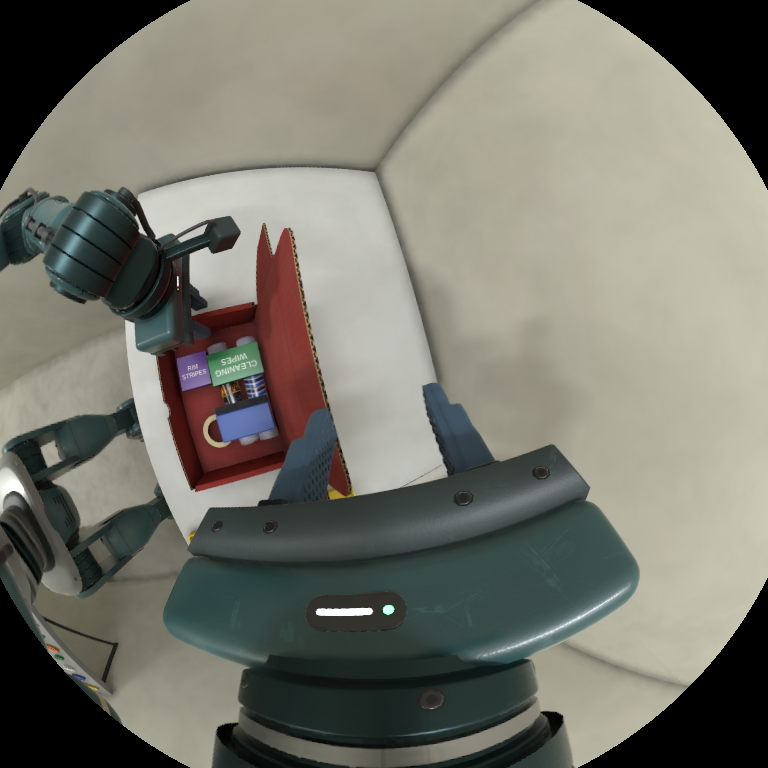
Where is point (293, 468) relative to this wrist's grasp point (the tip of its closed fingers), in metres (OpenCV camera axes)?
(-0.034, 0.019, -0.052)

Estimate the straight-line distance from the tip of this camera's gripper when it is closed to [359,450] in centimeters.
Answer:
35.0

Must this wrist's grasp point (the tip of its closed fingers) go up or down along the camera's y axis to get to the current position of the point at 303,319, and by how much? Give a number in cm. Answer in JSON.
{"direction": "up", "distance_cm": 5.9}

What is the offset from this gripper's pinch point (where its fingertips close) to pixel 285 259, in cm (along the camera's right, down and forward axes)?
(-7.3, -11.3, 2.4)

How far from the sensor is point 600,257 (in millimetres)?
213

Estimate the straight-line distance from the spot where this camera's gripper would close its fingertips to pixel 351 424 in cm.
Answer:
33.6

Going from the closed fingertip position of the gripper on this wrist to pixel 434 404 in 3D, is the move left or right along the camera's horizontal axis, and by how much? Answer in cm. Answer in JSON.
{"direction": "right", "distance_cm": 2.8}

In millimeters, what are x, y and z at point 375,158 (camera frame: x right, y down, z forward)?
(-22, -579, 489)

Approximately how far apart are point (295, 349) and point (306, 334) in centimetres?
3.8

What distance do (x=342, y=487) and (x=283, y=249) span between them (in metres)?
0.190

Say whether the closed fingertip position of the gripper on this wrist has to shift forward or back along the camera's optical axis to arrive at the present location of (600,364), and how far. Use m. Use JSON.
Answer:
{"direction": "forward", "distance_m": 0.103}

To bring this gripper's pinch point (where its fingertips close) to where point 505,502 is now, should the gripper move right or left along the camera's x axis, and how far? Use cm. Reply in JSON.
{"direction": "right", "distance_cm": 3.1}

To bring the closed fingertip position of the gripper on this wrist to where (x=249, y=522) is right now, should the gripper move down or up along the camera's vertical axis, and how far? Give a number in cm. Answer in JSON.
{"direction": "down", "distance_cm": 2.3}

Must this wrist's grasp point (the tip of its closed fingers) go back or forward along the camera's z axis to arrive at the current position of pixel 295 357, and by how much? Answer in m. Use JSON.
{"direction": "forward", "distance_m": 0.049}

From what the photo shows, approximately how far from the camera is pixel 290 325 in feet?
0.639

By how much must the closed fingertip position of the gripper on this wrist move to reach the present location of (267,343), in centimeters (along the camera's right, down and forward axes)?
(-15.0, -6.9, 16.4)

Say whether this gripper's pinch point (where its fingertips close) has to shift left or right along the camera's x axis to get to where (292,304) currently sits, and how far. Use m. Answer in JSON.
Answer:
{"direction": "left", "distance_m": 0.064}

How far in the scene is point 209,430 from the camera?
357mm

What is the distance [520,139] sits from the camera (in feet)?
0.728
